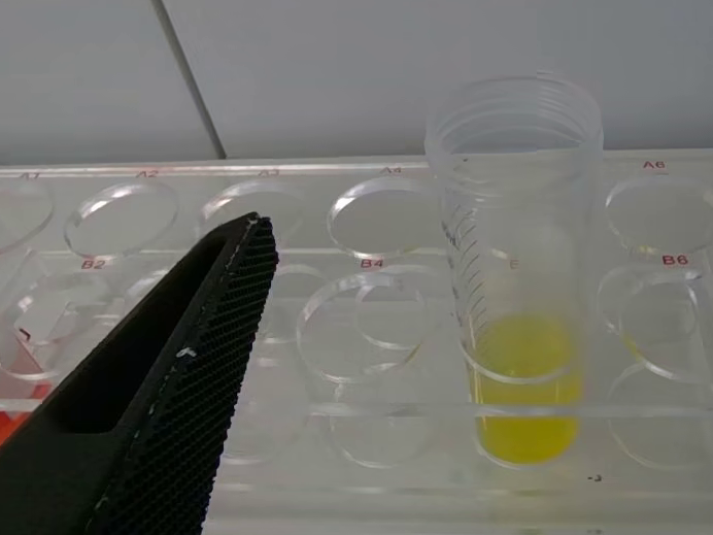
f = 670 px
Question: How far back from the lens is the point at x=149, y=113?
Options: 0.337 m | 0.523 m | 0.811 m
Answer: 0.337 m

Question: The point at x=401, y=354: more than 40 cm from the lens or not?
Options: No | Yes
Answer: No

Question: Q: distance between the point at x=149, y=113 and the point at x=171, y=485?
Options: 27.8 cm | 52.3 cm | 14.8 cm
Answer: 27.8 cm

